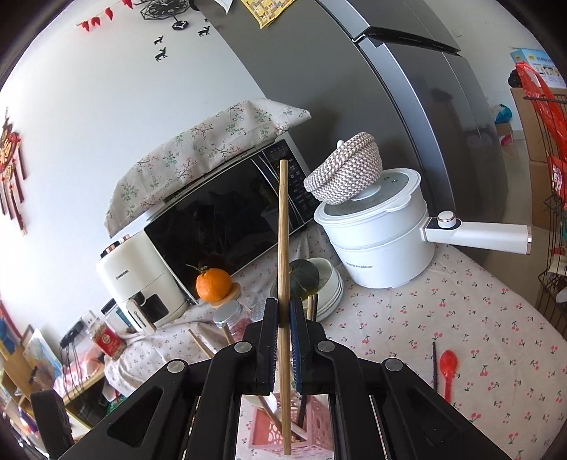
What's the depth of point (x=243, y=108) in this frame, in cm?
47.1 cm

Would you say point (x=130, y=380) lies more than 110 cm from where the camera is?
no

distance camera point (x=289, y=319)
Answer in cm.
12.0 cm

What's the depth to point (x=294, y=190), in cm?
57.6 cm

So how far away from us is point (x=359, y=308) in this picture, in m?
0.405 m

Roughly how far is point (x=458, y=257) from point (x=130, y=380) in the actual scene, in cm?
96.4 cm

